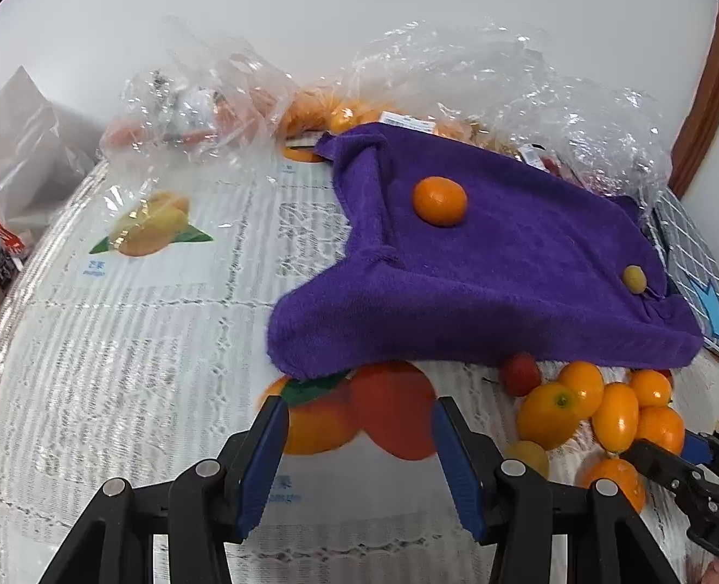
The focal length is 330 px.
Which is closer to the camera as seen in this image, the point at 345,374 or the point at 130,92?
the point at 345,374

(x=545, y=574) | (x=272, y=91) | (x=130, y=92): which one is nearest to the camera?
(x=545, y=574)

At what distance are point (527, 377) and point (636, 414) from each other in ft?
0.266

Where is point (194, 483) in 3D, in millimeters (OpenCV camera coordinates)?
(-42, 47, 66)

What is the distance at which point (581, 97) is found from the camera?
0.305 meters

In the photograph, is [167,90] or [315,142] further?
[315,142]

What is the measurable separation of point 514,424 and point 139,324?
20.2 centimetres

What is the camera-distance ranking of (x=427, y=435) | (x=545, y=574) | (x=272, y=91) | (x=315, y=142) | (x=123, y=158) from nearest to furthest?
(x=545, y=574), (x=427, y=435), (x=123, y=158), (x=272, y=91), (x=315, y=142)

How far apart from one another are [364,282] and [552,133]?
0.376 metres

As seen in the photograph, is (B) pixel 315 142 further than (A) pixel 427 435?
Yes

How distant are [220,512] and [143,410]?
0.085 m

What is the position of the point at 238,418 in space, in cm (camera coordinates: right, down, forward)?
(-5.1, 5.2, 12.6)

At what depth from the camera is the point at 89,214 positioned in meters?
0.196

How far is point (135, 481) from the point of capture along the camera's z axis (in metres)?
0.097

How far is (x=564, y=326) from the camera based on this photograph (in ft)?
0.523

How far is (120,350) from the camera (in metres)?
0.134

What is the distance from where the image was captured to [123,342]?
0.450 ft

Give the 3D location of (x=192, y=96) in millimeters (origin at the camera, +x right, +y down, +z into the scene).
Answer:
(-141, -170, 223)

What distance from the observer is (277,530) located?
99 mm

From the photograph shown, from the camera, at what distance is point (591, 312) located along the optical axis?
161mm

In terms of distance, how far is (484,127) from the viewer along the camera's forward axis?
350mm

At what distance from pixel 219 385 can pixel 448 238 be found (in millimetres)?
177

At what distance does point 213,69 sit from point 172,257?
18.4 cm
